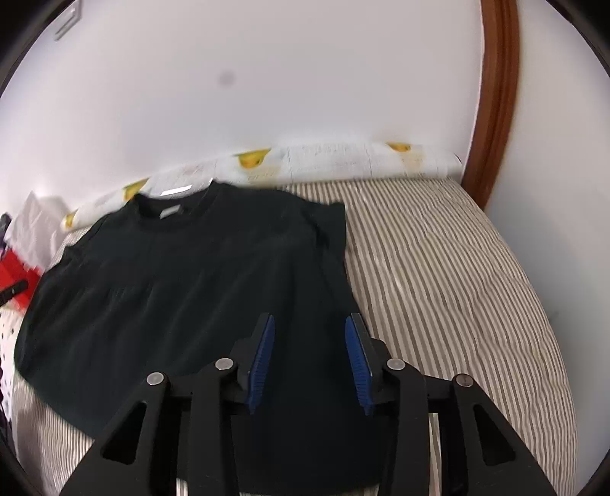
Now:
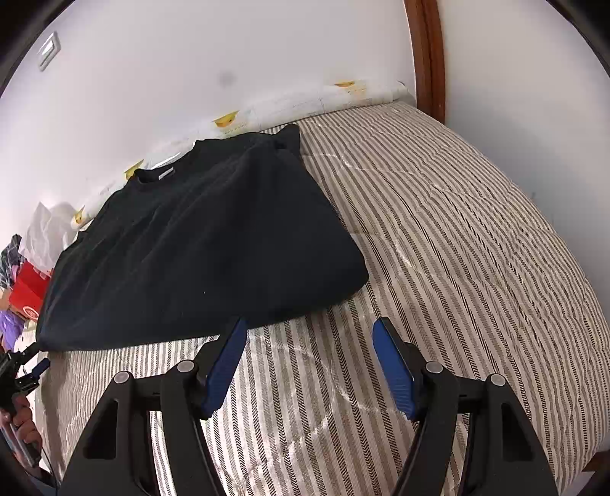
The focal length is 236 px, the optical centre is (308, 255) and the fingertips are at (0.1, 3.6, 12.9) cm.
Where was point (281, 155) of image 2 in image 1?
[322, 260]
